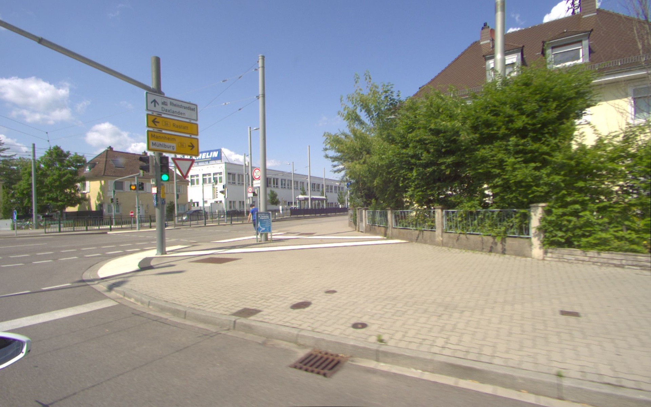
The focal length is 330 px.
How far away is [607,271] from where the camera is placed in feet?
20.6

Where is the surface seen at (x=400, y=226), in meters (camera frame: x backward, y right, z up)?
(-13.14, 2.95, -0.63)

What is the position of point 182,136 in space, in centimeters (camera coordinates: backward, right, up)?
(-1141, -492, 240)

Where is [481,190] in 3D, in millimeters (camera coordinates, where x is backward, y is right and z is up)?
(-8871, 4148, 484)

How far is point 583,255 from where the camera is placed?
6.90 metres

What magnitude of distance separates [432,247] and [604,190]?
4677mm

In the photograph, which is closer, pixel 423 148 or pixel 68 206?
pixel 423 148

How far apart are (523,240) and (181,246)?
11976 mm

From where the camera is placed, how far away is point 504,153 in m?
8.01

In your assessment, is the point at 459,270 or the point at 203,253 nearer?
the point at 459,270

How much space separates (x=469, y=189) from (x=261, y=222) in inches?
332

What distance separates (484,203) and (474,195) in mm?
439

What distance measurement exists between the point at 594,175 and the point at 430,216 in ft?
15.7

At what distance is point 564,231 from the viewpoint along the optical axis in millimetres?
7316

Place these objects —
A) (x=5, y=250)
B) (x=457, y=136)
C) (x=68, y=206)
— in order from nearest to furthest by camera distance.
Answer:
(x=457, y=136), (x=5, y=250), (x=68, y=206)

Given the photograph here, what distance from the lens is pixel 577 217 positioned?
736 cm

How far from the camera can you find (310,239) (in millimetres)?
14960

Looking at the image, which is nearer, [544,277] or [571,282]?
[571,282]

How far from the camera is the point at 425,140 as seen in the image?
10.3 m

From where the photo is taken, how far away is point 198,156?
39.0 feet

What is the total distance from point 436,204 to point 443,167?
4.69 ft

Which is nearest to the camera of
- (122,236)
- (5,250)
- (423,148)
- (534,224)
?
(534,224)

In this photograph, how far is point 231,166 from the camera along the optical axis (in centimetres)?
6390
